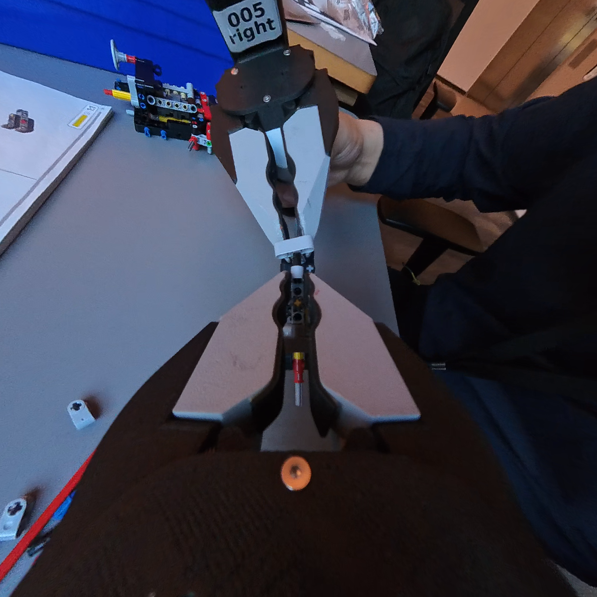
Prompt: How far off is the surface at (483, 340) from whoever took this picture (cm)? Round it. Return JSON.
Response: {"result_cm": 26}

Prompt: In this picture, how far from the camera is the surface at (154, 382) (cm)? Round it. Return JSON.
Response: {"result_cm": 7}

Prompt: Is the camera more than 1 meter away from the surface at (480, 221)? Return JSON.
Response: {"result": true}

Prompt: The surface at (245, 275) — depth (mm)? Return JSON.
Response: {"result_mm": 234}

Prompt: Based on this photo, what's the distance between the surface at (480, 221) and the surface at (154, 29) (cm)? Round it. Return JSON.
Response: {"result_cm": 258}

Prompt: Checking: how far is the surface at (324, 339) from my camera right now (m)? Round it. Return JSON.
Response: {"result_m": 0.09}

